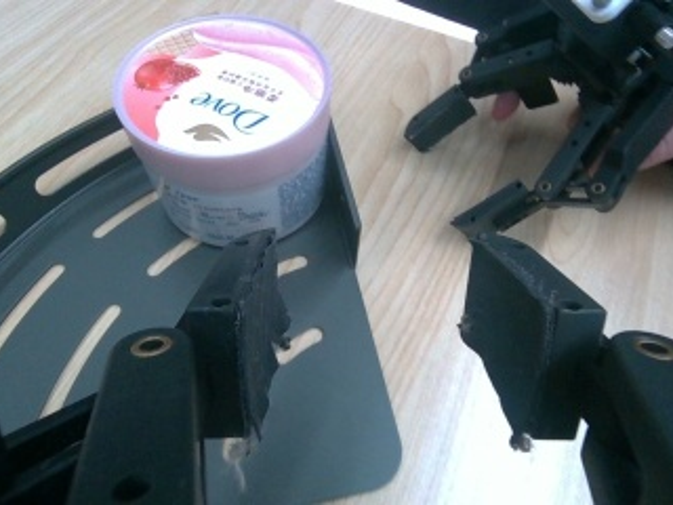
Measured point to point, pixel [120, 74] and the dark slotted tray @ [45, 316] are 4.7 inches apart.
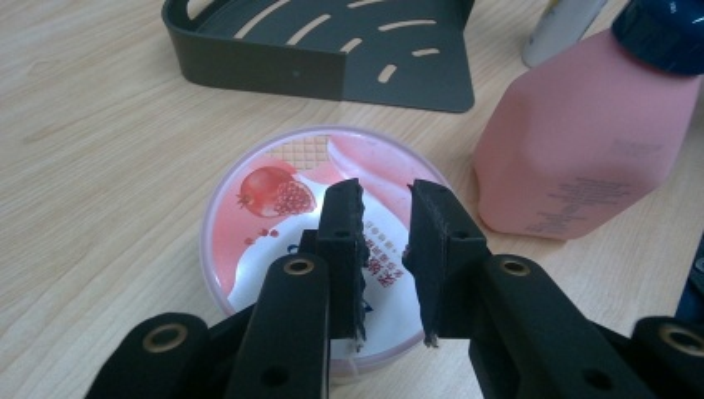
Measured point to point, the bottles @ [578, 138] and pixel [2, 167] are 12.0 inches apart.
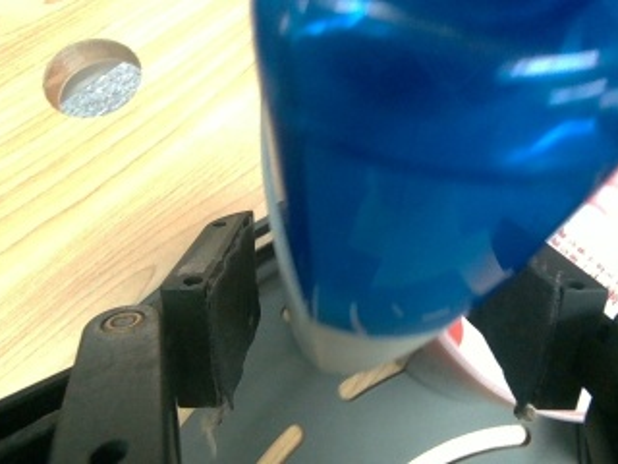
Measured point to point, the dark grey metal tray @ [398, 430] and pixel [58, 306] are 6.1 inches apart.
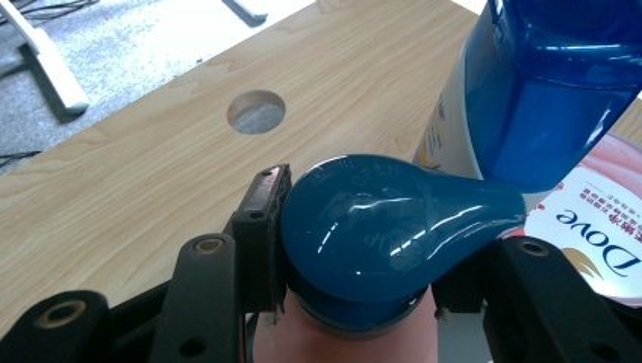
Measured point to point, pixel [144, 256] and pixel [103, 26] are 59.9 inches apart.
